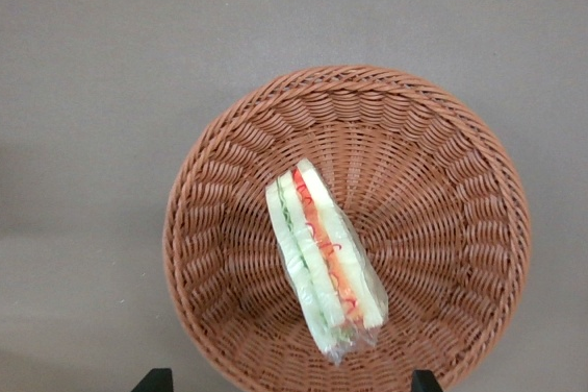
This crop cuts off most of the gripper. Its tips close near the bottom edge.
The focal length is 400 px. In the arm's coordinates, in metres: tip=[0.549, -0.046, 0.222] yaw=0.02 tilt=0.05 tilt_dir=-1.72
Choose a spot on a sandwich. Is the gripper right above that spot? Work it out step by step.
Sandwich: pixel (323, 260)
Going straight down, the gripper lands at: (307, 289)
Gap right in the picture ≈ 0.010 m
Gap up in the picture ≈ 0.018 m
Picture right, in the arm's axes = (cos(yaw), sin(yaw)) = (cos(0.02), sin(0.02)) = (1.000, 0.020)
Picture up, in the arm's axes = (-sin(yaw), cos(yaw)) = (-0.020, 1.000)
Move = gap right × picture right + gap up × picture up = 0.010 × (1.000, 0.020) + 0.018 × (-0.020, 1.000) = (0.010, 0.018) m
Target = tip + move = (0.549, -0.046) + (0.010, 0.018) = (0.559, -0.028) m
Distance to move = √(0.010² + 0.018²) = 0.021 m
Lined up (within 0.02 m)? 0.021 ≥ 0.02, so no
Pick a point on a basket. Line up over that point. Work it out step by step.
Basket: pixel (437, 241)
Going straight down, the gripper lands at: (307, 289)
Gap right in the picture ≈ 0.111 m
Gap up in the picture ≈ 0.012 m
Picture right, in the arm's axes = (cos(yaw), sin(yaw)) = (cos(0.02), sin(0.02)) = (1.000, 0.020)
Picture up, in the arm's axes = (-sin(yaw), cos(yaw)) = (-0.020, 1.000)
Move = gap right × picture right + gap up × picture up = 0.111 × (1.000, 0.020) + 0.012 × (-0.020, 1.000) = (0.111, 0.014) m
Target = tip + move = (0.549, -0.046) + (0.111, 0.014) = (0.660, -0.032) m
Distance to move = √(0.111² + 0.014²) = 0.112 m
Already lined up (within 0.02 m)? 0.112 ≥ 0.02, so no
